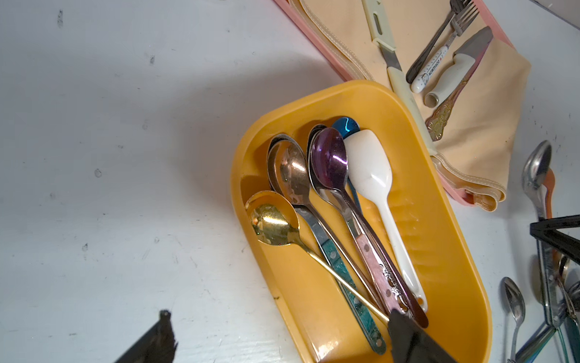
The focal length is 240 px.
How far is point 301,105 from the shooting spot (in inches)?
7.08

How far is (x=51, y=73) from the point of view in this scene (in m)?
0.17

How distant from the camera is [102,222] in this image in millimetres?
169

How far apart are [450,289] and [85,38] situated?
0.37 meters

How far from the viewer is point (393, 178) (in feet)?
0.79

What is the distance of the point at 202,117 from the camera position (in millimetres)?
207

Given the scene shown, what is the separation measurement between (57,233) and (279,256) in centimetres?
15.9

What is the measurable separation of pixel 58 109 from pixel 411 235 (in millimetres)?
309

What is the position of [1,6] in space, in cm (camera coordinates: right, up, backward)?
(-19.9, 11.3, -16.4)

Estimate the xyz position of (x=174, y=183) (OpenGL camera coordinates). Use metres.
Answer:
(-0.092, -0.002, -0.191)

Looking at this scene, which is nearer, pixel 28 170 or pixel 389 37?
pixel 28 170

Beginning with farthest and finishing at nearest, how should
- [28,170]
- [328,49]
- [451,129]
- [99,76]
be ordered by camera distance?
[451,129] > [328,49] > [99,76] > [28,170]

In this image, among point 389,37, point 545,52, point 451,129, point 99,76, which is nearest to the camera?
point 99,76

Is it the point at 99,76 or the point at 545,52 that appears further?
the point at 545,52

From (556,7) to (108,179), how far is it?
83.0 cm

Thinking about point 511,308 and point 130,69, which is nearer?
point 130,69

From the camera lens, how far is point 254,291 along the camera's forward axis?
0.20 m

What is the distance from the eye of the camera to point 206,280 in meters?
0.19

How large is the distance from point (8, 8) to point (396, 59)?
0.35m

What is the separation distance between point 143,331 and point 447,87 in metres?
0.39

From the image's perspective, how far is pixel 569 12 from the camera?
53.5 centimetres

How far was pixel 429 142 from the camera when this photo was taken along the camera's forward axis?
0.925ft

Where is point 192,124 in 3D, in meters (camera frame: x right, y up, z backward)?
(-0.082, 0.044, -0.203)
